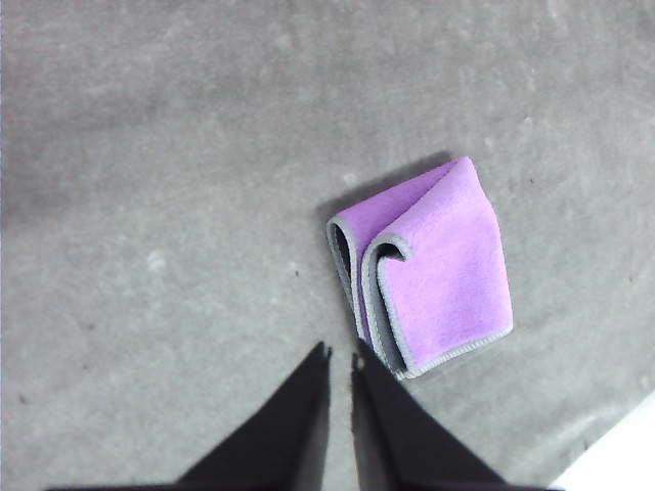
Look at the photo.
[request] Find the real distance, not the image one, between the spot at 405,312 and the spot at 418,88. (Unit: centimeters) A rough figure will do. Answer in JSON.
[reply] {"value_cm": 16}
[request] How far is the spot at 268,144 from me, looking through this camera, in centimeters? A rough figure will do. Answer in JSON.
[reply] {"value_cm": 27}
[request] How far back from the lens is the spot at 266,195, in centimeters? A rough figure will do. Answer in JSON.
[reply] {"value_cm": 27}
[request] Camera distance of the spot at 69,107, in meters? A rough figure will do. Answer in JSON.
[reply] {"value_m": 0.23}
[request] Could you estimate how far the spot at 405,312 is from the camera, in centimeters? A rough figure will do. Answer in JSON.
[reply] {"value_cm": 31}
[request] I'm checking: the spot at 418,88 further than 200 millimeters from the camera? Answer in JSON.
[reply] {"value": true}
